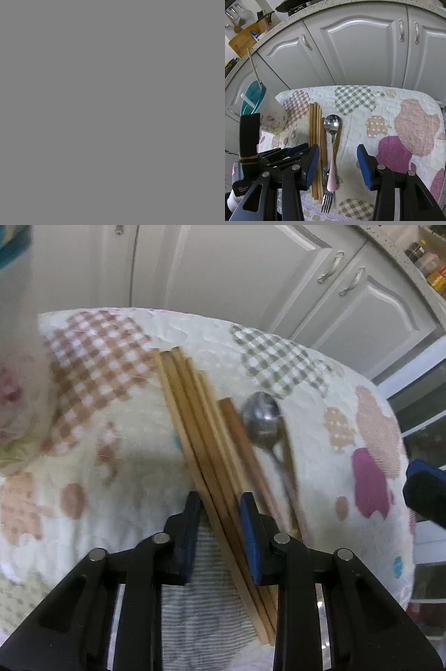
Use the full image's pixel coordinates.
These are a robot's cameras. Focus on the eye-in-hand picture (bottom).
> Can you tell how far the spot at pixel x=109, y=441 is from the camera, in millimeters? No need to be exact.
~120 mm
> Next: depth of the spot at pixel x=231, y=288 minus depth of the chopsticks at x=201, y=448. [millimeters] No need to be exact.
~247 mm
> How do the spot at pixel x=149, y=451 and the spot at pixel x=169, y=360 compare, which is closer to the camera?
the spot at pixel x=149, y=451
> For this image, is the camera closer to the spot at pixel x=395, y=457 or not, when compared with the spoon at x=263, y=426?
no
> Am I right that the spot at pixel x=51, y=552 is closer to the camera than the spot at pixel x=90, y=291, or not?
yes
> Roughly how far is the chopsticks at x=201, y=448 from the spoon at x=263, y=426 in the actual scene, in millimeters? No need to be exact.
~45 mm
